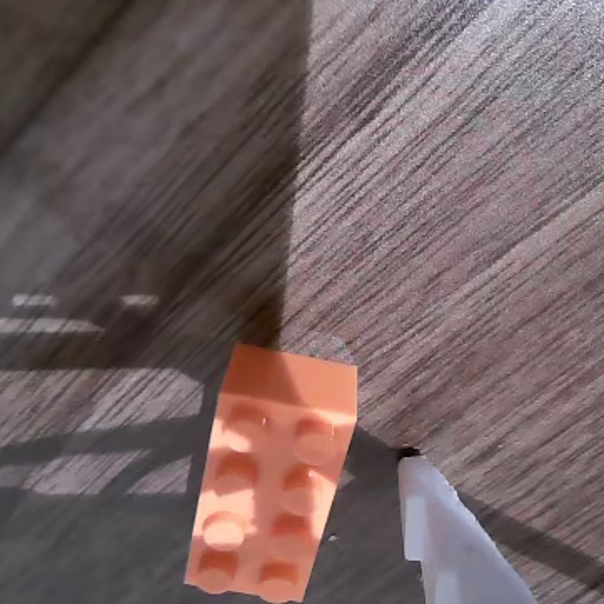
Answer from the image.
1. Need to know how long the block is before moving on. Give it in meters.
About 0.037m
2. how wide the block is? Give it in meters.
About 0.020m
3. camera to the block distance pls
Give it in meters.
About 0.085m
